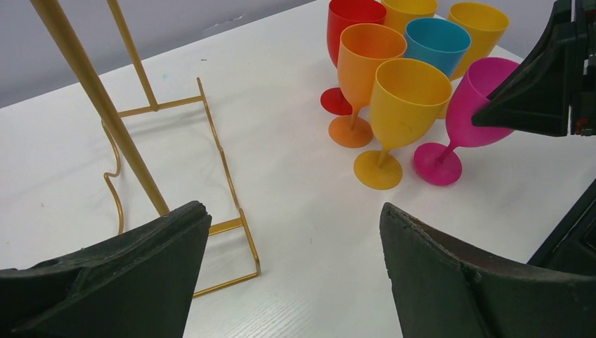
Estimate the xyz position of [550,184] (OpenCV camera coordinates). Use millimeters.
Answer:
(387, 18, 469)

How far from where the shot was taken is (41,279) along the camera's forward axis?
0.185 ft

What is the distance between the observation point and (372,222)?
418mm

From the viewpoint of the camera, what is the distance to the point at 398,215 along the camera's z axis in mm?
120

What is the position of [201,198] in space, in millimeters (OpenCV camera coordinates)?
(-141, 37, 428)

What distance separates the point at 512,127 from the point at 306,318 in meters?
0.30

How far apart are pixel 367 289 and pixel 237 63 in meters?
0.48

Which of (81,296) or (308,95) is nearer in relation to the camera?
(81,296)

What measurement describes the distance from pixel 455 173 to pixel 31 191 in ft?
2.03

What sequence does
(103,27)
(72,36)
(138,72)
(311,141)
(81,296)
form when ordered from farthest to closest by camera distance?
(103,27), (311,141), (138,72), (72,36), (81,296)

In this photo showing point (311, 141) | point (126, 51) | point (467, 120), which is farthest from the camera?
point (126, 51)

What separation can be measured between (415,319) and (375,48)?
0.39 meters

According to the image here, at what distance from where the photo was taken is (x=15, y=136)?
1.569 feet

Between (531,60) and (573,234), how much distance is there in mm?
293

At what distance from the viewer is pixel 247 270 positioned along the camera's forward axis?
0.37 m

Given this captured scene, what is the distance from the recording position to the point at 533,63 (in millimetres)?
263

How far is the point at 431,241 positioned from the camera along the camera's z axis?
0.09m

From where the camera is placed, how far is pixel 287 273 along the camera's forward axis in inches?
14.67

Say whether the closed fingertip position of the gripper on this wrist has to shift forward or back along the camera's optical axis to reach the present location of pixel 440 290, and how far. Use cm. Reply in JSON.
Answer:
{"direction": "back", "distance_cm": 6.7}

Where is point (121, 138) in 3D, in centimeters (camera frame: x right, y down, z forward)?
(-12.2, -2.3, 20.4)

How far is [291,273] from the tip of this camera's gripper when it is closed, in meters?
0.25

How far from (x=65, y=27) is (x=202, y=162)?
32.6 cm

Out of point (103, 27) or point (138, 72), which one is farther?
point (103, 27)

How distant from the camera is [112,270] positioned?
0.08 metres

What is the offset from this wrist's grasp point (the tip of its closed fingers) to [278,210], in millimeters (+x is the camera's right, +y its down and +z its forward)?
(-28, 37, 273)

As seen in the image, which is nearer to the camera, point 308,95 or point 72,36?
point 72,36

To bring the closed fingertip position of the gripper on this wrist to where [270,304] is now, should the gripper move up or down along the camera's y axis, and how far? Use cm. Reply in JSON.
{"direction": "down", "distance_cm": 13.6}
